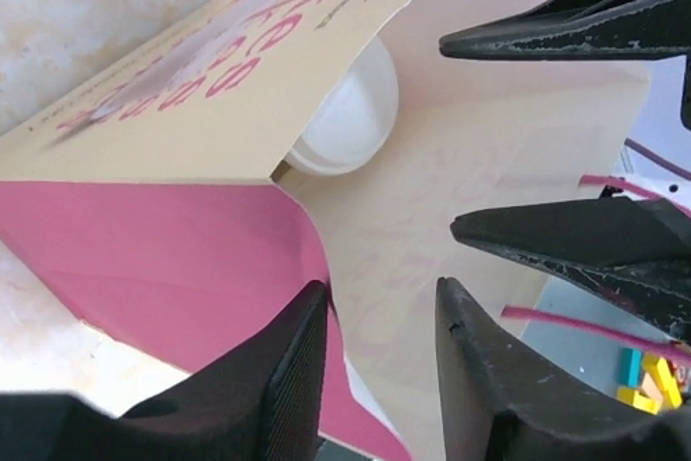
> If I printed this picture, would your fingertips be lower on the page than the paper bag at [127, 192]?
Yes.
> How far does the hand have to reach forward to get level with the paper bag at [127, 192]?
32 millimetres.
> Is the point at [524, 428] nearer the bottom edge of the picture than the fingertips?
Yes.
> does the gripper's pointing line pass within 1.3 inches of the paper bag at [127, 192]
No.
